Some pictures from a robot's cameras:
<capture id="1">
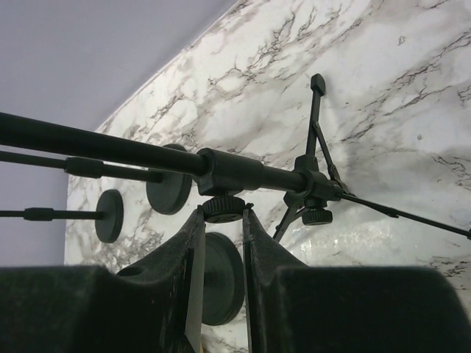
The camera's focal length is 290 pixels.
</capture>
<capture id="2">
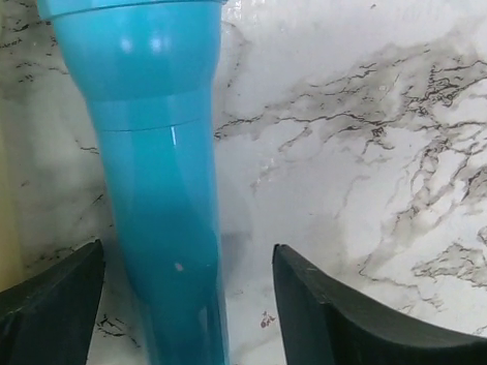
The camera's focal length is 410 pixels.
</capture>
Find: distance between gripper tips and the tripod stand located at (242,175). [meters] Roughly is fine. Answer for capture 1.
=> around 0.02 meters
